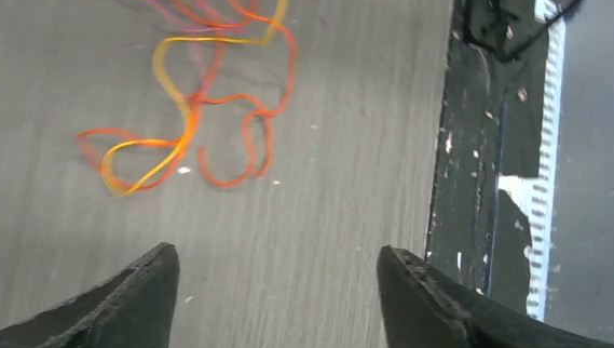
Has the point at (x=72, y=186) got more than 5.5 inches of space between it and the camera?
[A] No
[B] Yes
[B] Yes
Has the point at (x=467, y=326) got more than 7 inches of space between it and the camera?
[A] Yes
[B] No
[B] No
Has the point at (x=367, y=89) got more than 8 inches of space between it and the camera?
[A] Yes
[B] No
[A] Yes
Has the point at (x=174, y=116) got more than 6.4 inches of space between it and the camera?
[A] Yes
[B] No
[A] Yes
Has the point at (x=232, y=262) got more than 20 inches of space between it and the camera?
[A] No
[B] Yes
[A] No
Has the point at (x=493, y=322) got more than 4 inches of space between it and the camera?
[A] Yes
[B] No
[B] No
